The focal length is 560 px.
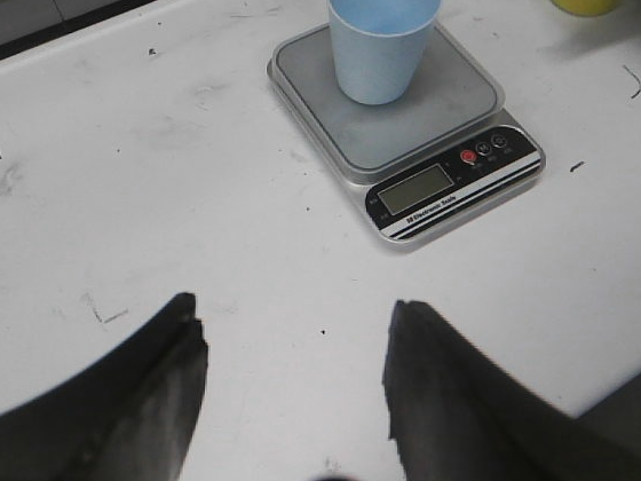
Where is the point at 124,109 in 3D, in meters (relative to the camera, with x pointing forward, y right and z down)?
(0.469, -0.167, -0.111)

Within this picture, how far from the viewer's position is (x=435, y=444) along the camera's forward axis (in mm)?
98

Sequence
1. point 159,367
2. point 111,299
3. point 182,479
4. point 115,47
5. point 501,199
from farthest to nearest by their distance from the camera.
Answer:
point 115,47 → point 501,199 → point 111,299 → point 182,479 → point 159,367

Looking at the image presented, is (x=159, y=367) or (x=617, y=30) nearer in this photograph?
(x=159, y=367)

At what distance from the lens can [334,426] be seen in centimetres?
35.9

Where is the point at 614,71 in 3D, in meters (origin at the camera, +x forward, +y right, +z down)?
(0.491, 0.255, -0.147)

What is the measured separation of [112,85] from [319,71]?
18.6 cm

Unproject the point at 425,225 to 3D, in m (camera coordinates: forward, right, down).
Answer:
(0.401, 0.074, -0.011)

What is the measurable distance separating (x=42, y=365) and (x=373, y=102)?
29.4 cm

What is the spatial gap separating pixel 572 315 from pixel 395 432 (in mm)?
314

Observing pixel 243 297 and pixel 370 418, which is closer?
pixel 370 418

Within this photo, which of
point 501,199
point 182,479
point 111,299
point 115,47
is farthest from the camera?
point 115,47

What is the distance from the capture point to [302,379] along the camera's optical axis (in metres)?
0.371

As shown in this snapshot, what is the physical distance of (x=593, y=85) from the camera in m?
0.483

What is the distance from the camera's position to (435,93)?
43.2 centimetres

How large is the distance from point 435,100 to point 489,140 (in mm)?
51

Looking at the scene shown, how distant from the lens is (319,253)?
0.411 m

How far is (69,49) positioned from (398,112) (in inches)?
12.12

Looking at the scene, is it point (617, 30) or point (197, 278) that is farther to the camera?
point (617, 30)

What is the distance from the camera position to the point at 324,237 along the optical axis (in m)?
0.417

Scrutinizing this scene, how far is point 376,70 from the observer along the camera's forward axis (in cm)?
38.0

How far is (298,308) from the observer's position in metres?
0.392

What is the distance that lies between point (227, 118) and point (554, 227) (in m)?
0.271
